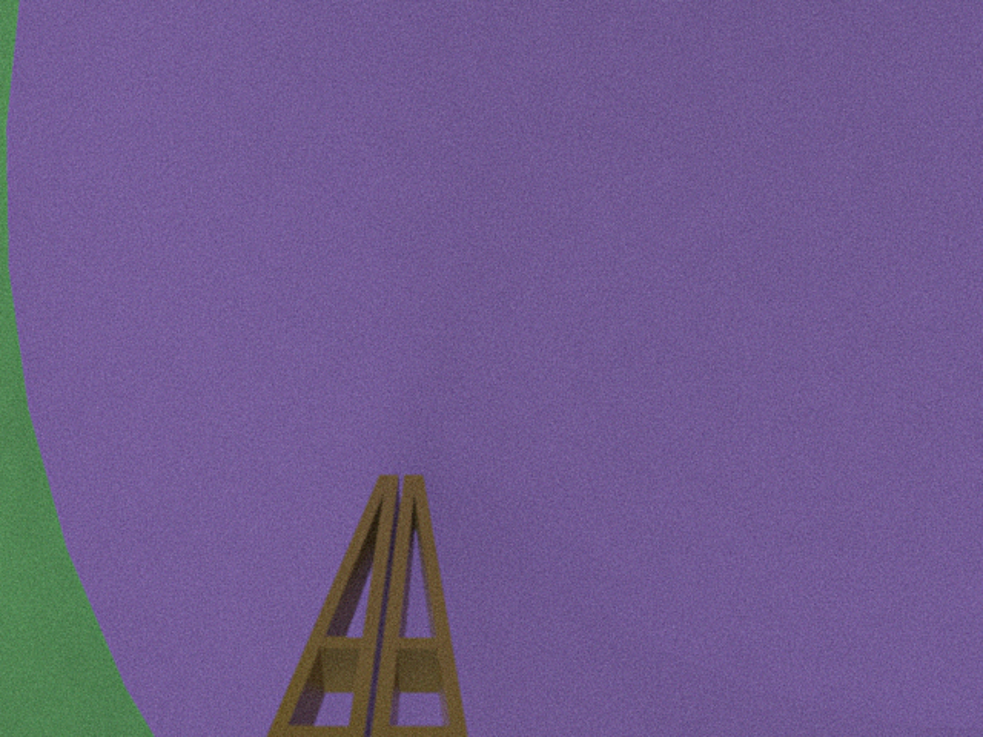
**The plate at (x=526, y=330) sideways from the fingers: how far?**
Right by 1.6 cm.

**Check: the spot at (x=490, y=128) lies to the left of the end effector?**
No.

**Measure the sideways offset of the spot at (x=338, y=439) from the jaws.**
Left by 0.9 cm.

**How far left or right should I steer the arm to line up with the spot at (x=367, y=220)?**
Left by 0.6 cm.

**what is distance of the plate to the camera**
Around 12.4 cm.

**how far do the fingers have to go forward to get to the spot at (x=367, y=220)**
Around 2.7 cm.

